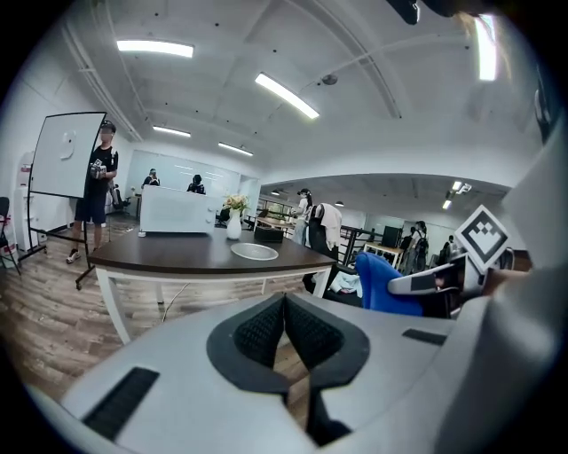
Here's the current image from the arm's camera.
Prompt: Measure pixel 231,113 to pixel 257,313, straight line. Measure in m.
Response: 5.17 meters.

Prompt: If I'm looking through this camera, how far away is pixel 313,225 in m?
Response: 1.19 meters.

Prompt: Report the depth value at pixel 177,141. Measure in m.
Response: 3.63 meters.

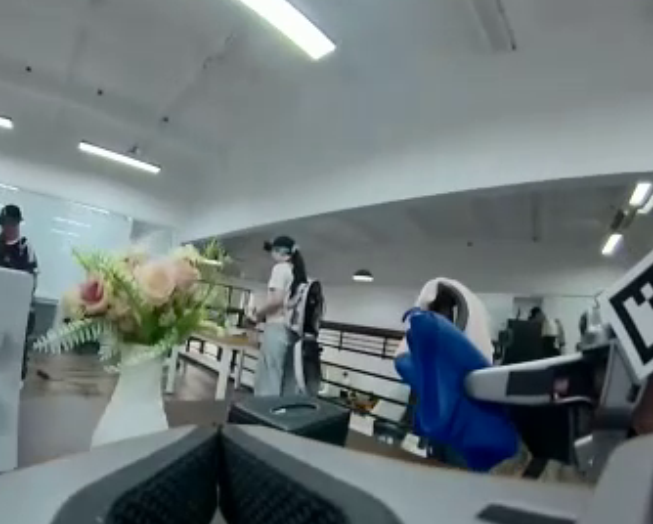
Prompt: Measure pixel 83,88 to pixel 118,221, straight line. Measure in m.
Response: 2.26 meters.

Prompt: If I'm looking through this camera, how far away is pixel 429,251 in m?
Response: 4.83 meters.

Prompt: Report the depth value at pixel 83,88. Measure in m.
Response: 2.87 meters.

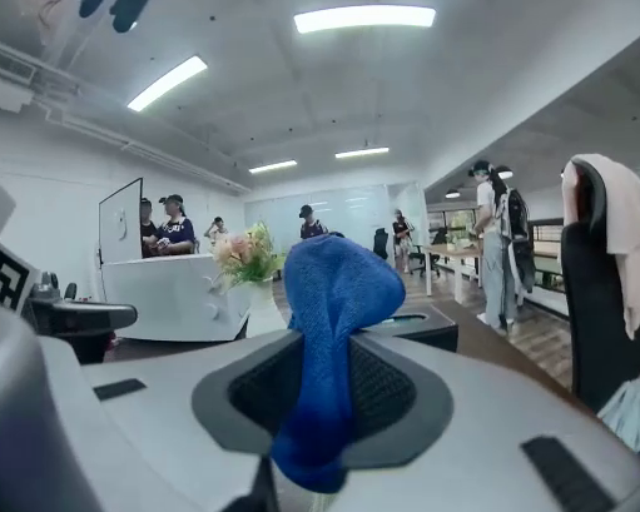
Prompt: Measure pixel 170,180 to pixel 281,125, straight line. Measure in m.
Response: 2.79 meters.

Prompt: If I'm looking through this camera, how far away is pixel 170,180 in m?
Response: 3.28 meters.

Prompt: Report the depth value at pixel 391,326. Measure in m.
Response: 0.35 meters.

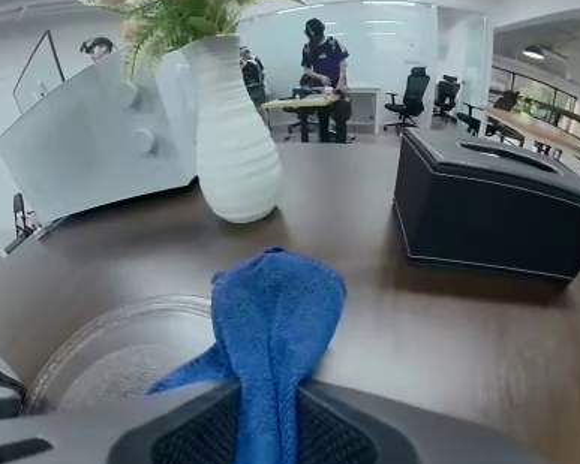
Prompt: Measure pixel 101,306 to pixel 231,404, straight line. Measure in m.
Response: 0.21 meters.

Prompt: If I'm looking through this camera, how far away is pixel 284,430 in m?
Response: 0.08 meters.

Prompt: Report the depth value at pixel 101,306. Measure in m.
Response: 0.19 meters.

